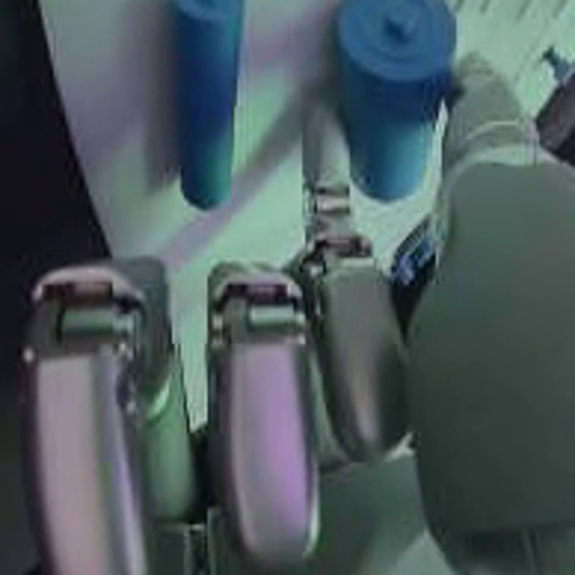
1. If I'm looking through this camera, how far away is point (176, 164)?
11.5 cm
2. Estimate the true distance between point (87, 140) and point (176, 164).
2.9 cm
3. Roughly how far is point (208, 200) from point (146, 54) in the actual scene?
3.5 cm
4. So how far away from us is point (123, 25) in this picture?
7.5 cm
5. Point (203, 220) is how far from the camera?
14.2 cm
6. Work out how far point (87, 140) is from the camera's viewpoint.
9.1 cm
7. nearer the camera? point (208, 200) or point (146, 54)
point (146, 54)
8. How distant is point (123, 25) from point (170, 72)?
1.7 cm
